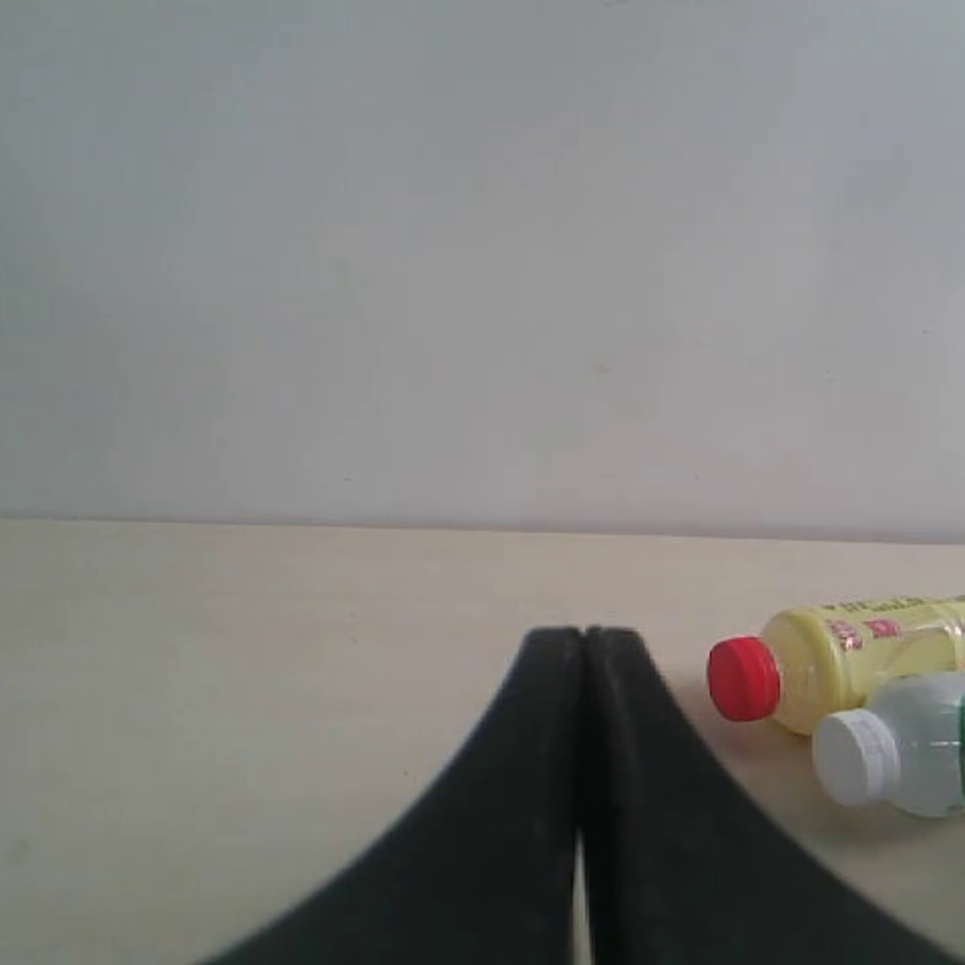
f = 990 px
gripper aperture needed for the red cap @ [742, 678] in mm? 38
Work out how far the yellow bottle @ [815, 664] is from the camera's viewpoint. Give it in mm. 489
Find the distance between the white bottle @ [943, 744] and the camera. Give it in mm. 436
